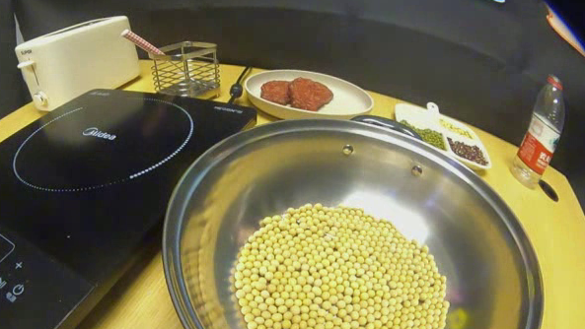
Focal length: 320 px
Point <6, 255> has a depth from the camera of 14.2 cm.
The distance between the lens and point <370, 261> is 25.2 cm.
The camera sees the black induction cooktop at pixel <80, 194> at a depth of 20.9 cm.
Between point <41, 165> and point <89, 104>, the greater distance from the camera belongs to point <89, 104>.
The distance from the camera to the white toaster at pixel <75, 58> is 40.7 cm.
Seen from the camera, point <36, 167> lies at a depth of 22.9 cm.
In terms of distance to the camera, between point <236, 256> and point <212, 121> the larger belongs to point <212, 121>.
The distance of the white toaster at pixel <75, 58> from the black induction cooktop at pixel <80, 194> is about 34.9 cm.
